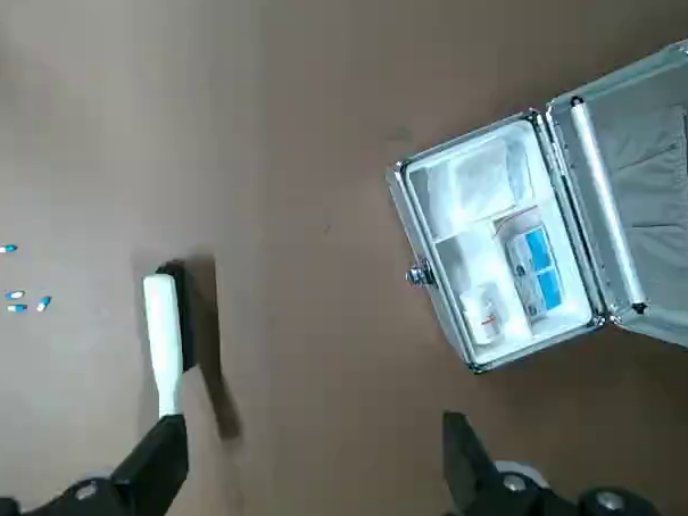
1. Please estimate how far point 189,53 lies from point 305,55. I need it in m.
0.145
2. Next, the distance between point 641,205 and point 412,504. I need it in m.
0.497
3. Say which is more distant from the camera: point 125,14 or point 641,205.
point 125,14
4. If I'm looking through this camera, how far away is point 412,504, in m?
0.631
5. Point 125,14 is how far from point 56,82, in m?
0.123
